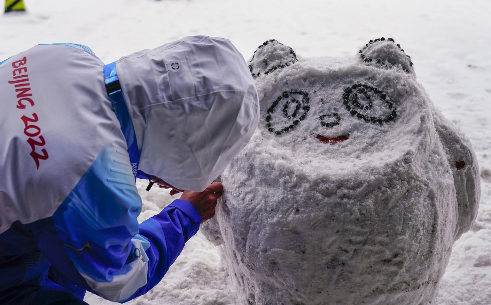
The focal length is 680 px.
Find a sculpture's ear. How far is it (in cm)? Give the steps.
Pixel: (386, 55)
Edge pixels: (363, 47), (412, 63)
Size in pixels = sqrt((412 - 363)^2 + (63 - 47)^2) = 52 px
Real size ≈ 12.0 cm
Distance = focal length * real size / size in pixels = 680 * 12.0 / 52 = 156.9 cm
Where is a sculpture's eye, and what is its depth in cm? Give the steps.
Pixel: (369, 104)
Edge pixels: (344, 92), (395, 116)
Size in pixels = sqrt((395 - 344)^2 + (116 - 92)^2) = 56 px
Real size ≈ 13.0 cm
Distance = focal length * real size / size in pixels = 680 * 13.0 / 56 = 157.9 cm
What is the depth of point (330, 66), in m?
1.612
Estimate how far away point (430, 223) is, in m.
1.456
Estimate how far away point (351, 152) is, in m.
1.480
